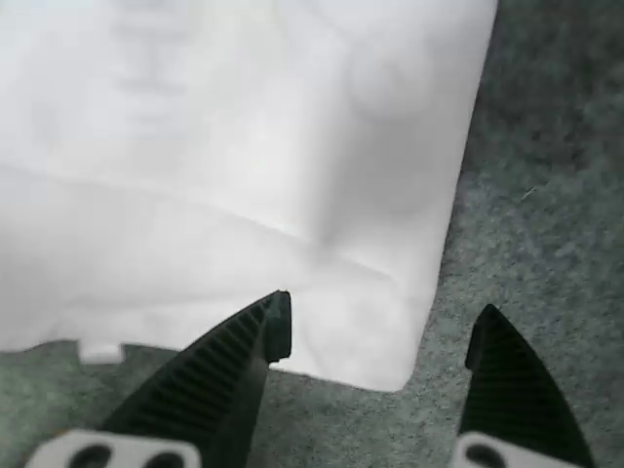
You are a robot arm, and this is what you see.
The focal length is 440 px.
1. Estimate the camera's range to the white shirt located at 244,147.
153 millimetres
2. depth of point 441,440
215 millimetres
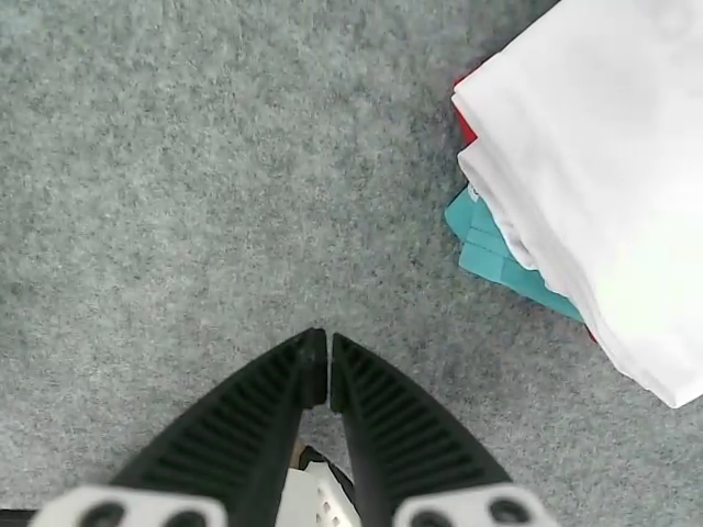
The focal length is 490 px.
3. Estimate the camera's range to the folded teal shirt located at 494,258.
199 millimetres
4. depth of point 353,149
220 millimetres
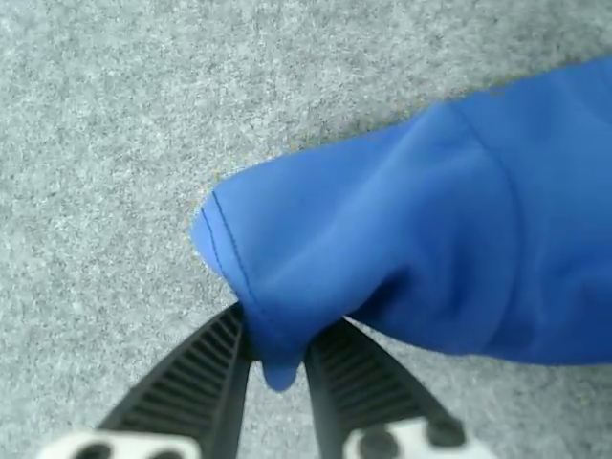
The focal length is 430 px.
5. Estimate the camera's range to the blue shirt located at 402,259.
120 millimetres
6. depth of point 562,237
138 millimetres
